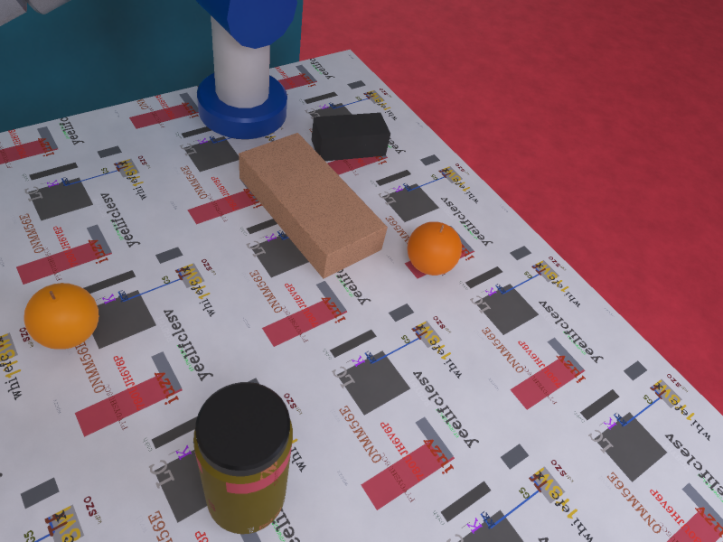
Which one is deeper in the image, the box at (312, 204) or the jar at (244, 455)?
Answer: box
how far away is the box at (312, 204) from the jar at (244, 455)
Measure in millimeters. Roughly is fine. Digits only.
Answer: 356
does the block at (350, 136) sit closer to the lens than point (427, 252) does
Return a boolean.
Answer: false
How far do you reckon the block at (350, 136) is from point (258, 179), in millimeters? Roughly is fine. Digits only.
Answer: 144
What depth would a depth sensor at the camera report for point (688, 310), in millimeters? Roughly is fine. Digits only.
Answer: 1517
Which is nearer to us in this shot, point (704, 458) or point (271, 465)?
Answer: point (271, 465)
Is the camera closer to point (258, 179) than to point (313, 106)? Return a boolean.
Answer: true
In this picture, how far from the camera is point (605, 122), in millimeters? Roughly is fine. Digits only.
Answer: 1996
